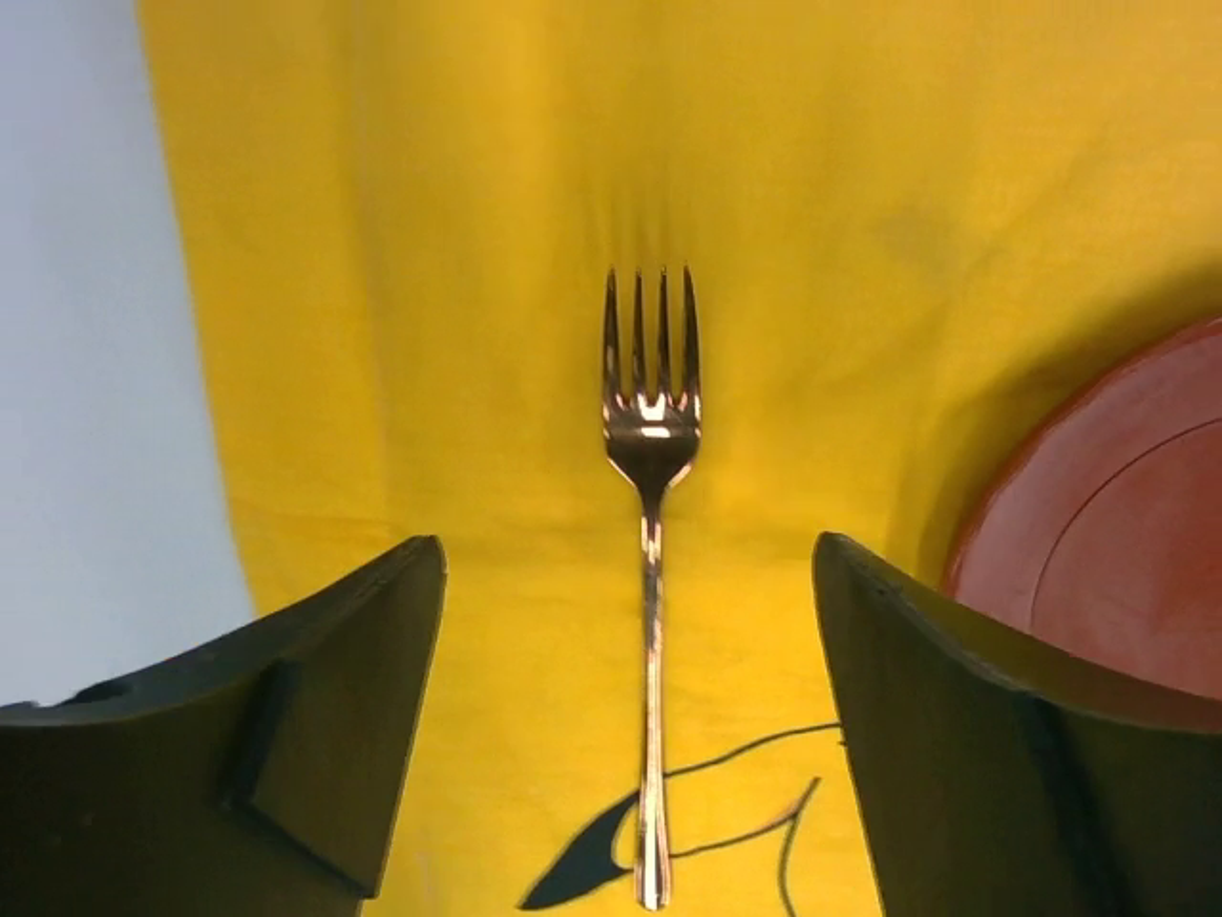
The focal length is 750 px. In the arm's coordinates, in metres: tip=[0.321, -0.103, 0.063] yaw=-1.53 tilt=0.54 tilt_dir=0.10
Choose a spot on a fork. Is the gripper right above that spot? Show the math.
Fork: pixel (652, 428)
Spot straight below the gripper: (633, 484)
Error right in the image: about 0.005 m
Error up in the image: about 0.014 m
Image right, in the arm's axes = (cos(yaw), sin(yaw)) = (cos(-1.53), sin(-1.53)) = (0.041, -0.999)
Image up, in the arm's axes = (-sin(yaw), cos(yaw)) = (0.999, 0.041)
Move = error right * image right + error up * image up = 0.005 * (0.041, -0.999) + 0.014 * (0.999, 0.041) = (0.014, -0.004) m
New position = tip + move = (0.321, -0.103) + (0.014, -0.004) = (0.335, -0.107) m
Distance to move = sqrt(0.014^2 + (-0.004)^2) = 0.015 m
Lined up (within 0.02 m)? 0.015 < 0.02, so yes
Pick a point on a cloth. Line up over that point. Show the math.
Cloth: pixel (936, 209)
Spot straight below the gripper: (633, 484)
Error right in the image: about 0.067 m
Error up in the image: about 0.064 m
Image right, in the arm's axes = (cos(yaw), sin(yaw)) = (cos(-1.53), sin(-1.53)) = (0.041, -0.999)
Image up, in the arm's axes = (-sin(yaw), cos(yaw)) = (0.999, 0.041)
Move = error right * image right + error up * image up = 0.067 * (0.041, -0.999) + 0.064 * (0.999, 0.041) = (0.067, -0.064) m
New position = tip + move = (0.321, -0.103) + (0.067, -0.064) = (0.388, -0.167) m
Distance to move = sqrt(0.067^2 + (-0.064)^2) = 0.093 m
Lined up before the move (within 0.02 m)? 0.093 >= 0.02, so no
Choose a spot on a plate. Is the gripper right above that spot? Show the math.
Plate: pixel (1089, 549)
Spot straight below the gripper: (633, 484)
Error right in the image: about 0.115 m
Error up in the image: about -0.018 m
Image right, in the arm's axes = (cos(yaw), sin(yaw)) = (cos(-1.53), sin(-1.53)) = (0.041, -0.999)
Image up, in the arm's axes = (-sin(yaw), cos(yaw)) = (0.999, 0.041)
Move = error right * image right + error up * image up = 0.115 * (0.041, -0.999) + (-0.018) * (0.999, 0.041) = (-0.013, -0.116) m
New position = tip + move = (0.321, -0.103) + (-0.013, -0.116) = (0.308, -0.219) m
Distance to move = sqrt((-0.013)^2 + (-0.116)^2) = 0.117 m
Lined up (within 0.02 m)? 0.117 >= 0.02, so no
